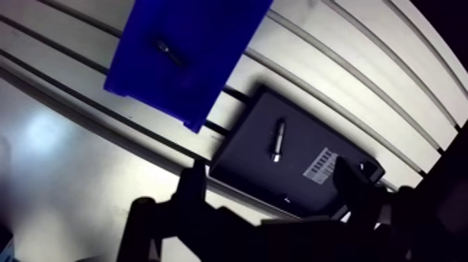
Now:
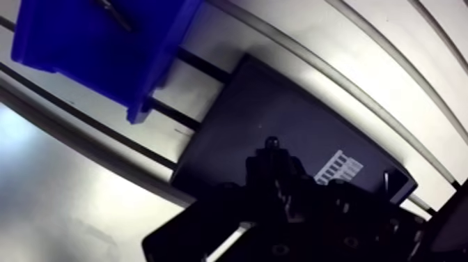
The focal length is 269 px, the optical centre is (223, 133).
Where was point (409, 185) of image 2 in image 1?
[378, 171]
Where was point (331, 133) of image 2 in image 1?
[319, 136]
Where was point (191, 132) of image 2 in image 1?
[223, 137]
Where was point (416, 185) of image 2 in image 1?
[384, 172]
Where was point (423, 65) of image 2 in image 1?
[385, 86]
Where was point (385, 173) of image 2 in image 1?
[361, 163]
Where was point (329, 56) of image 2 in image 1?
[318, 84]
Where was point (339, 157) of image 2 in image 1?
[326, 153]
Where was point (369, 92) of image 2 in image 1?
[346, 107]
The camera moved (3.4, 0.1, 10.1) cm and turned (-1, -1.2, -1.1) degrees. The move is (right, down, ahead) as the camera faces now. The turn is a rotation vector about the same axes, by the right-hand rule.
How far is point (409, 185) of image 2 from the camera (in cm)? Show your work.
Match in image 1: (378, 171)
Lens distortion: too large to triangulate
Depth ≈ 21.4 cm
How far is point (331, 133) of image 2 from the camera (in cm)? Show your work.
Match in image 1: (319, 136)
Lens distortion: too large to triangulate
Depth ≈ 21.9 cm
